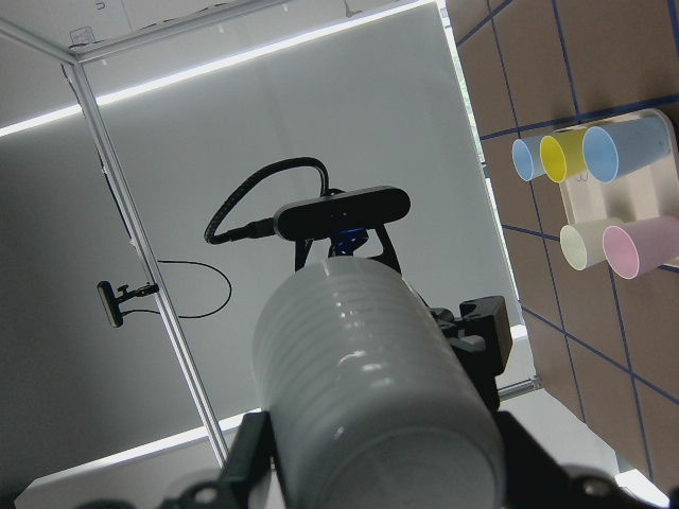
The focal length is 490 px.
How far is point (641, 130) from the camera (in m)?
0.623
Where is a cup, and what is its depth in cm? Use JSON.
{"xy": [638, 246], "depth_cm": 64.0}
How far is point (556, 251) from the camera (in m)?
1.056
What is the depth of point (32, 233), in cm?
227.0
